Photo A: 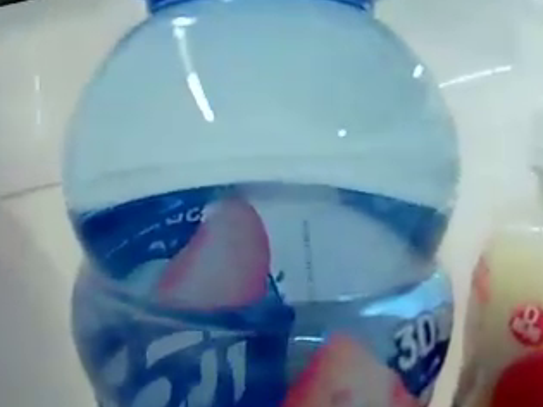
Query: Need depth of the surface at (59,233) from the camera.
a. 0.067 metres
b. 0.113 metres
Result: b.
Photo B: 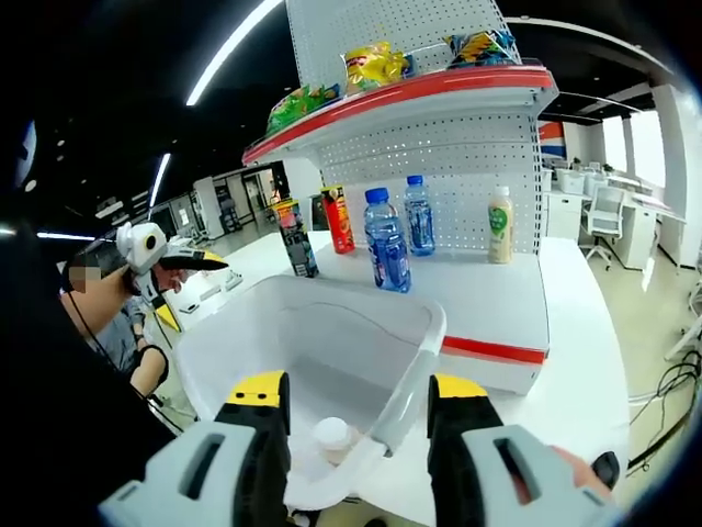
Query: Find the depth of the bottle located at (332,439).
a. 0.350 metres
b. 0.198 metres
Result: b.
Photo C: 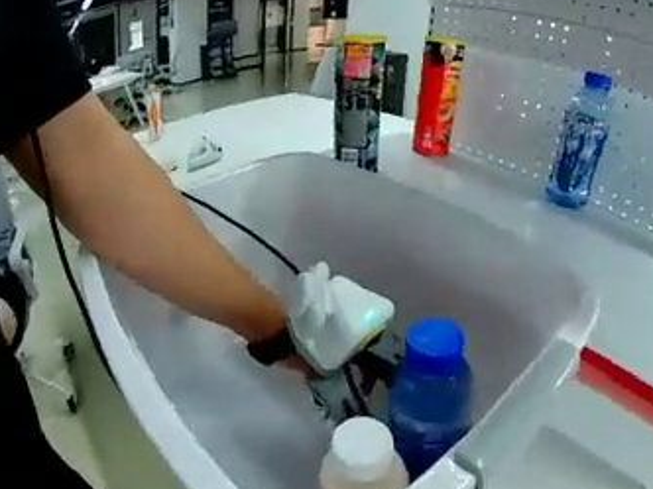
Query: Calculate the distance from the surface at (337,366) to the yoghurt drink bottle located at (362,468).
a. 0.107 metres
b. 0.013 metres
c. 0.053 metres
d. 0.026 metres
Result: a.
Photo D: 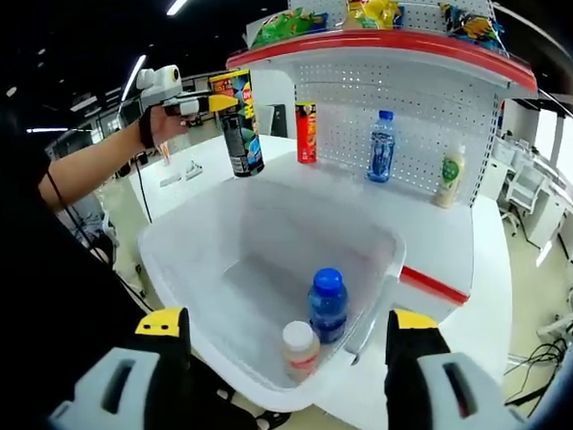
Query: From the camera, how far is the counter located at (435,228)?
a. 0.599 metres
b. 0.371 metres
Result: b.
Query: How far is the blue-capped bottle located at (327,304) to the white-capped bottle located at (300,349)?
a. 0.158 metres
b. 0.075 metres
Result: b.
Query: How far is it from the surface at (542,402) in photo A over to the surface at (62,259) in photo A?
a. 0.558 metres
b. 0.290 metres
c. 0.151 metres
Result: c.
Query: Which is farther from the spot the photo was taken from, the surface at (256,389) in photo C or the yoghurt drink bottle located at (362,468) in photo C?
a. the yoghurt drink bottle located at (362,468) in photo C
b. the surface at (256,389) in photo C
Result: b.
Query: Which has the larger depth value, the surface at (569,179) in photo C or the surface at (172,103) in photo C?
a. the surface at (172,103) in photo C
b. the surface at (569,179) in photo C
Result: a.
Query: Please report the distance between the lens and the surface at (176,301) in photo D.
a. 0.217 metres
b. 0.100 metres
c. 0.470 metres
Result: a.
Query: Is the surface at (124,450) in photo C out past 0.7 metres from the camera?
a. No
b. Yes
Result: b.
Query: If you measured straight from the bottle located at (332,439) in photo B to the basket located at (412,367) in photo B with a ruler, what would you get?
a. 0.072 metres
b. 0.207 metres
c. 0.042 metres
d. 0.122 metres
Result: d.
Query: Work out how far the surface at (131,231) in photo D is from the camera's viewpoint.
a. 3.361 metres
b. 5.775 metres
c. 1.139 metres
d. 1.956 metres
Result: d.
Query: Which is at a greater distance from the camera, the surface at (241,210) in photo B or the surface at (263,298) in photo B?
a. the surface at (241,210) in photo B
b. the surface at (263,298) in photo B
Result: a.
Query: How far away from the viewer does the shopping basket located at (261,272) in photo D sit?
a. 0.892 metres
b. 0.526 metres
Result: b.
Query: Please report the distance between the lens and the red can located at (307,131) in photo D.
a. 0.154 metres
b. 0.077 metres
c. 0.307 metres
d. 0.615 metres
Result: d.
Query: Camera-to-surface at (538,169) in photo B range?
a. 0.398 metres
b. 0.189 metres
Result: a.
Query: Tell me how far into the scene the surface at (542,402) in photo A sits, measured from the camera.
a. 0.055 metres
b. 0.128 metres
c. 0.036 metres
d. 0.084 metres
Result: a.
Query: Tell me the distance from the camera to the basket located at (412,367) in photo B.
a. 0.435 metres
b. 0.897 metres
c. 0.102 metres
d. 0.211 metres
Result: d.
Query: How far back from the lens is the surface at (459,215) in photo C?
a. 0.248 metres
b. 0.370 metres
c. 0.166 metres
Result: b.
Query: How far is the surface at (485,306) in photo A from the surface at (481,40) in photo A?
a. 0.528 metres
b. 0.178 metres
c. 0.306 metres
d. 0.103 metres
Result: d.
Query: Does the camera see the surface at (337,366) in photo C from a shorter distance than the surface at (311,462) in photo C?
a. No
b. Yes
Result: b.
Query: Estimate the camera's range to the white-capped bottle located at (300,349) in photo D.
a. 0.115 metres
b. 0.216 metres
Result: b.
